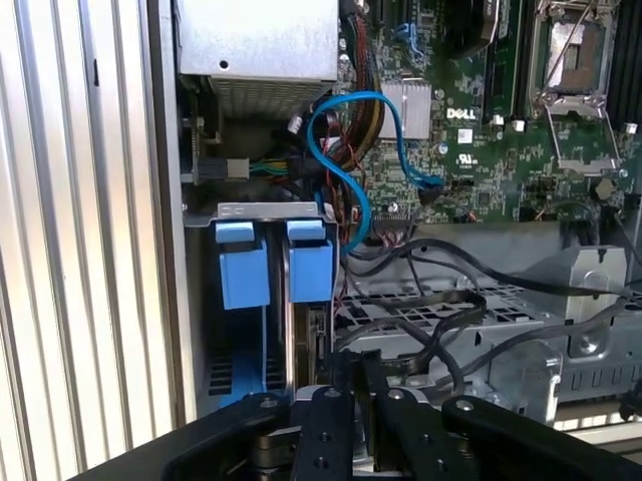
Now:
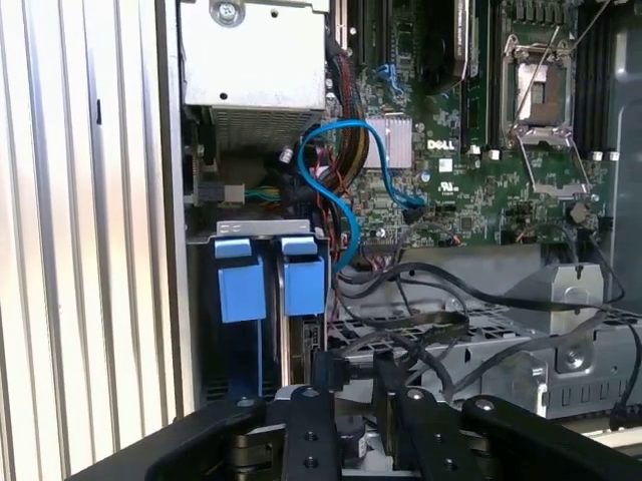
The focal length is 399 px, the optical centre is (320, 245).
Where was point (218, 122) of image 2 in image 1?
[219, 92]
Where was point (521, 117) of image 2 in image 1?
[550, 84]
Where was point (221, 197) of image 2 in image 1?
[223, 175]
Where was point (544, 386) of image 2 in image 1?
[557, 377]
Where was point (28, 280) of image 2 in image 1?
[30, 250]
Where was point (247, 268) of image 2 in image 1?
[250, 252]
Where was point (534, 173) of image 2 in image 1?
[560, 146]
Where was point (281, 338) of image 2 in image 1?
[286, 323]
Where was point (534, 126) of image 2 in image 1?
[564, 95]
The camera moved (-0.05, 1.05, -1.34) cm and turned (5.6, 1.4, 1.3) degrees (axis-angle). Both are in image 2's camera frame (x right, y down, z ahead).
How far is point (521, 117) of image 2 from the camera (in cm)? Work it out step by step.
Match in image 1: (550, 84)
Lens distortion: small
With the camera's turn undone = (550, 84) rotated by (-5.6, -1.4, -1.3) degrees = (527, 125)
Parallax in y = 125 - 117 = 8 px, too small to triangulate
Depth ~ 36.8 cm
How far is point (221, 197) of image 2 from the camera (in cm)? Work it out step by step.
Match in image 1: (223, 175)
Lens distortion: small
With the camera's turn undone = (223, 175) rotated by (-5.6, -1.4, -1.3) degrees = (213, 217)
Parallax in y = 217 - 197 = 20 px
Pixels from centre = 217 - 245 = -28 px
Depth = (focal length * move down - pixels from centre * move ahead) / parallax = (399 * 1.05 - (-28) * (-1.34)) / 20 = (418.95 - 37.52) / 20 = 381.43 / 20 = 19.1 cm
